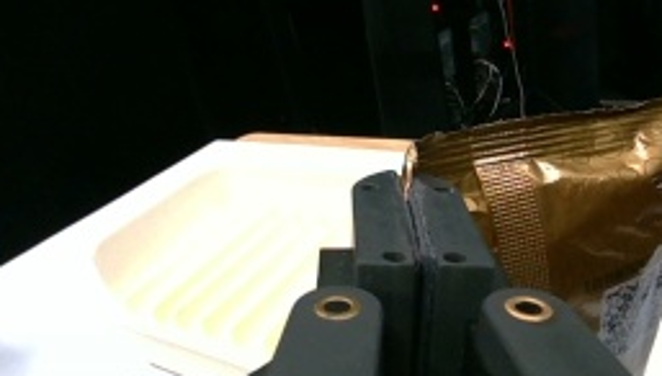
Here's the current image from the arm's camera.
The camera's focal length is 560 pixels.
[request] Out of the bag at pixel 580,209 and point 101,101, which one is the farther away?
[reply] I think point 101,101.
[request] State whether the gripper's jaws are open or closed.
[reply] The gripper's jaws are closed, pressed together.
[request] Please tell me the depth of point 212,323 as seen from the camera.
[reply] It's 0.32 metres away.
[request] what depth is point 627,258 at
[reply] The depth is 0.12 metres.
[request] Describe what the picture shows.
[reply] A dark robot gripper is in front of a white surface with a ridged recess, with a shiny gold-brown packet on the right and a dark background with small red lights.
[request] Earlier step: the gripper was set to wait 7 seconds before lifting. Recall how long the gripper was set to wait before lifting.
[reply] 7 seconds
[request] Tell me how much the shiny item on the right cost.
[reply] I can't tell what it cost from the photo.
